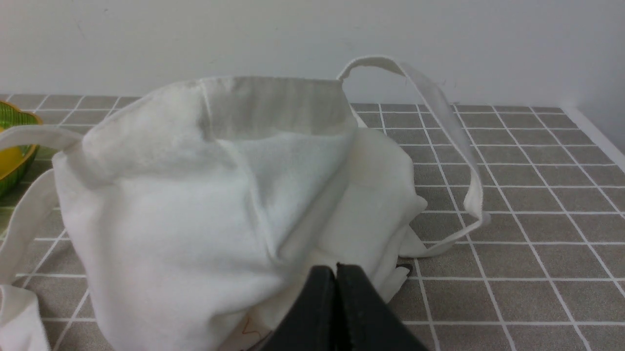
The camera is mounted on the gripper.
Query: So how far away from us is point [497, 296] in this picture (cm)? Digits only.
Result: 34.2
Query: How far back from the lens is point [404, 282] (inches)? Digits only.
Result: 13.7
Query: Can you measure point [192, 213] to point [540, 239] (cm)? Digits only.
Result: 31.9
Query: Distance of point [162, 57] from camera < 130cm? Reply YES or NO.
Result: YES.
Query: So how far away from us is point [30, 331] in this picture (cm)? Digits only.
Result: 29.6
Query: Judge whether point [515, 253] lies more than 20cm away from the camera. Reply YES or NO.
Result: YES.
